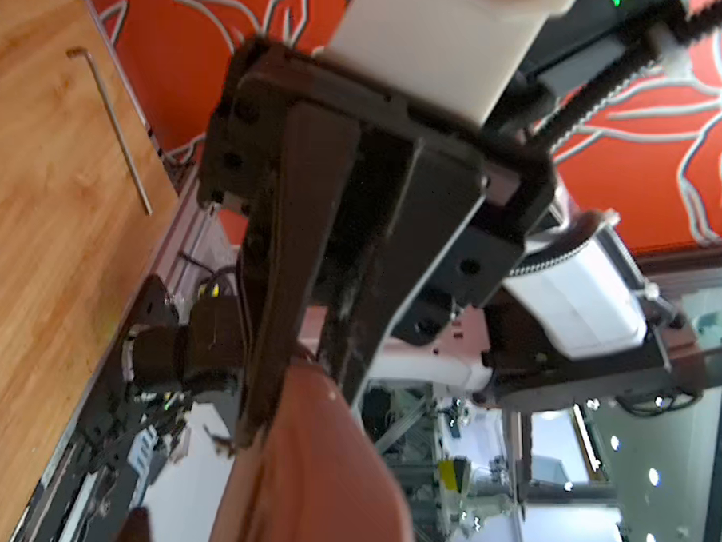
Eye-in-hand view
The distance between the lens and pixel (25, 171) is 40.1 centimeters.
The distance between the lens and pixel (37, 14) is 43.5 centimeters.
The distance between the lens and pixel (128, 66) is 65.4 centimeters.
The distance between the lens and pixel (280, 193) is 13.1 centimeters.
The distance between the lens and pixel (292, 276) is 12.3 centimeters.
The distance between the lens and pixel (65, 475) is 41.5 centimeters.
